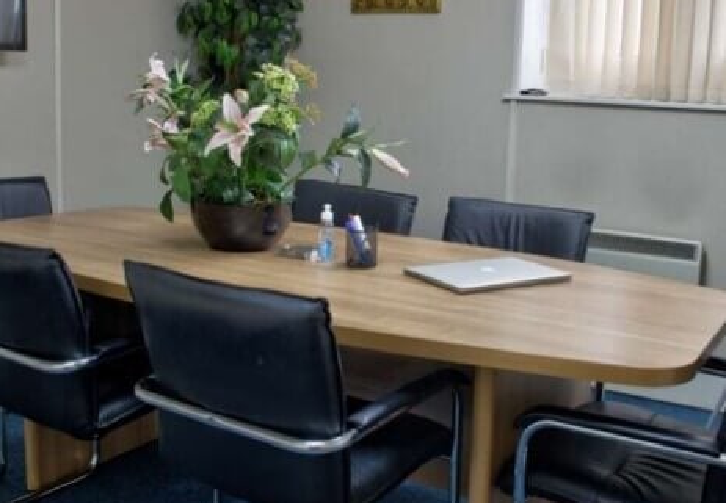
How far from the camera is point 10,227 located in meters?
2.85

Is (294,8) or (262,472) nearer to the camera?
(262,472)

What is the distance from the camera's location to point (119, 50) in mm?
4178

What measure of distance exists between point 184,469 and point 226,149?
0.90 metres

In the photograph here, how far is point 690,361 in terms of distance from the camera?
1.63 metres

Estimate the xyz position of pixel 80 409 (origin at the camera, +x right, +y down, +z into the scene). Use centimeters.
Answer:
(-67, 38, 213)

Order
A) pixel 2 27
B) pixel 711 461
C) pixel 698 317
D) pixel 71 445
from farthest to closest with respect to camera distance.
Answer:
pixel 2 27, pixel 71 445, pixel 698 317, pixel 711 461

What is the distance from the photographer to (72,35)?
3948mm

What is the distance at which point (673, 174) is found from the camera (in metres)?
3.56

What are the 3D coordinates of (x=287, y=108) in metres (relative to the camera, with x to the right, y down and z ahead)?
(-0.21, -0.39, 2.38)

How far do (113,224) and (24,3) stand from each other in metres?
1.29

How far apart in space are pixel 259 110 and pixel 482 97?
194 cm

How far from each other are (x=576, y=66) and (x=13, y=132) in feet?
8.07

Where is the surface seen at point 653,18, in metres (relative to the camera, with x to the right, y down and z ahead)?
(1.23, -0.99, 3.58)

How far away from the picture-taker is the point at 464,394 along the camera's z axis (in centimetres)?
219

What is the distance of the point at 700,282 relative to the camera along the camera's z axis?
351cm

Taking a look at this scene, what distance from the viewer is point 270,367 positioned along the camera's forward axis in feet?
5.22

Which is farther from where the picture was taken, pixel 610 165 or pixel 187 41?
pixel 187 41

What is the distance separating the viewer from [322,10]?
4.43 meters

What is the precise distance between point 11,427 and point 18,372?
1256 millimetres

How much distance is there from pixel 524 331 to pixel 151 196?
10.1 feet

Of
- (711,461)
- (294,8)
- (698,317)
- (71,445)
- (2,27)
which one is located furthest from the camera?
(294,8)

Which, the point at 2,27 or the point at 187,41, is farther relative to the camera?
the point at 187,41
